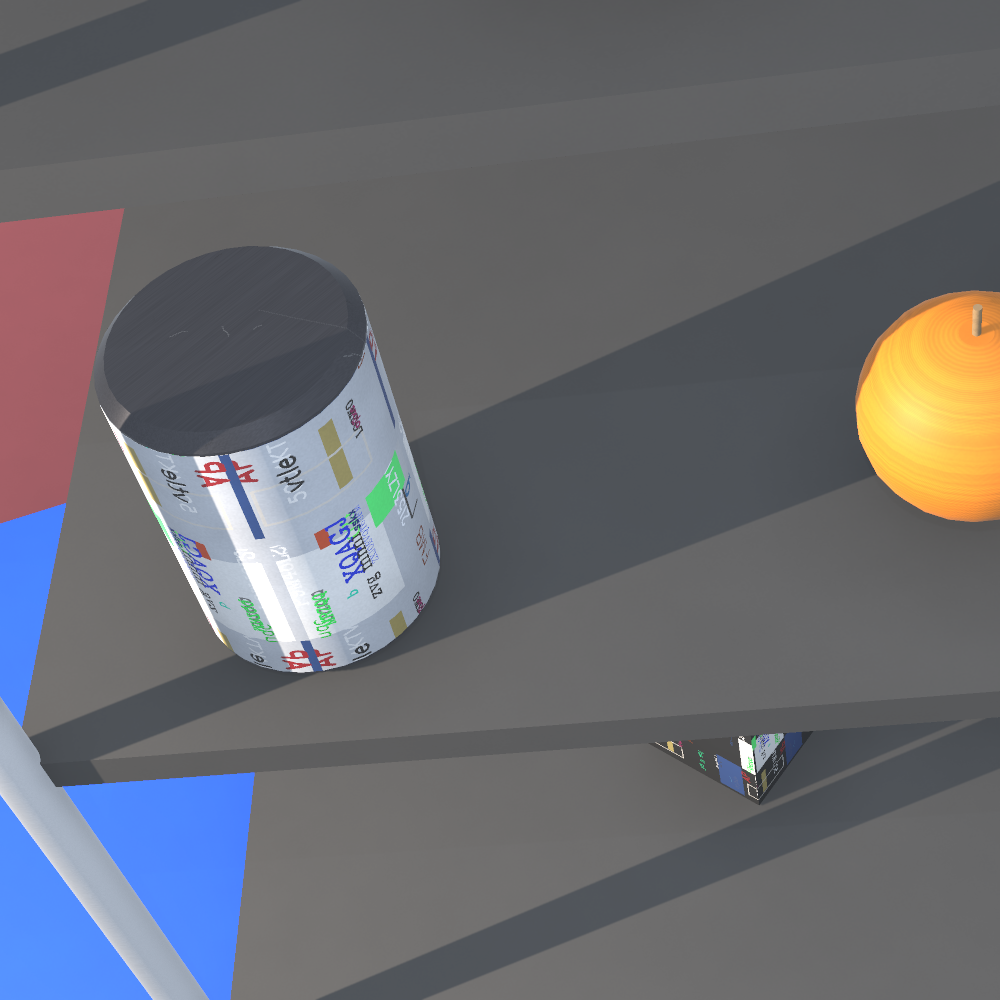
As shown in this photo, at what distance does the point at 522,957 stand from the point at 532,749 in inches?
8.50

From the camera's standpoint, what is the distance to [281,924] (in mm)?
765

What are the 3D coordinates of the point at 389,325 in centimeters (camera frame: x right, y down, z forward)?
(-3.8, -5.9, 64.8)

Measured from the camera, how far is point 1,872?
820 mm

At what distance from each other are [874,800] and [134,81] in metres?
0.474

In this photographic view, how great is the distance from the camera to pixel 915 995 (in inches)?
27.68

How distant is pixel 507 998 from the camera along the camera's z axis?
729 millimetres

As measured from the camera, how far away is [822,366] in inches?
23.81

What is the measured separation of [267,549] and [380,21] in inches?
6.71

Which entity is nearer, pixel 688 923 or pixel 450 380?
pixel 450 380

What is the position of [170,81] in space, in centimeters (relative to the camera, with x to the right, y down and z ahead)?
(-6.7, -8.5, 38.7)

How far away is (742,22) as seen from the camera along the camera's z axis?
369 millimetres

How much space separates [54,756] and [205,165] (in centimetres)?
24.4

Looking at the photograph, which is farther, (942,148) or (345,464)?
(942,148)

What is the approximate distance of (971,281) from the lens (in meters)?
0.616

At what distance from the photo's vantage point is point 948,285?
0.617m

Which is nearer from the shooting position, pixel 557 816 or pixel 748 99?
pixel 748 99

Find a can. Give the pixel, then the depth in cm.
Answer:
(272, 455), 48.5 cm
